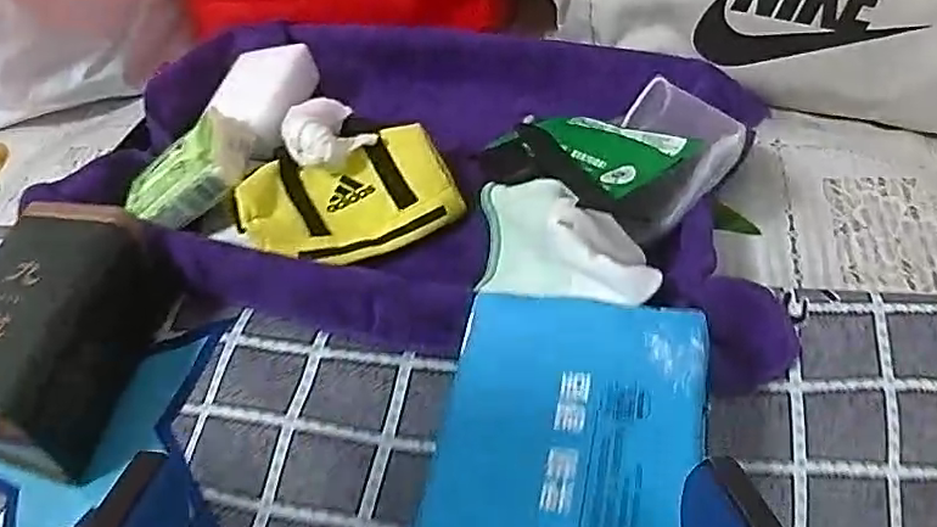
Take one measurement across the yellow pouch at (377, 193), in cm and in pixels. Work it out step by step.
Actual span: about 10.7 cm
Edges: (244, 231), (451, 173)
Span in pixels = sqrt((451 - 244)^2 + (231 - 173)^2) = 215 px
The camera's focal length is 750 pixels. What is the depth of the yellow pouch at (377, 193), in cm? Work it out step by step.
Depth = focal length * actual span / span in pixels = 750 * 10.7 / 215 = 37.3 cm
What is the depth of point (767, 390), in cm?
29.1
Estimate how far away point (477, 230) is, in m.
0.372
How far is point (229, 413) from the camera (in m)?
0.320
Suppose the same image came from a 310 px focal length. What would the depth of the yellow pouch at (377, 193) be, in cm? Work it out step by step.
Depth = focal length * actual span / span in pixels = 310 * 10.7 / 215 = 15.4 cm
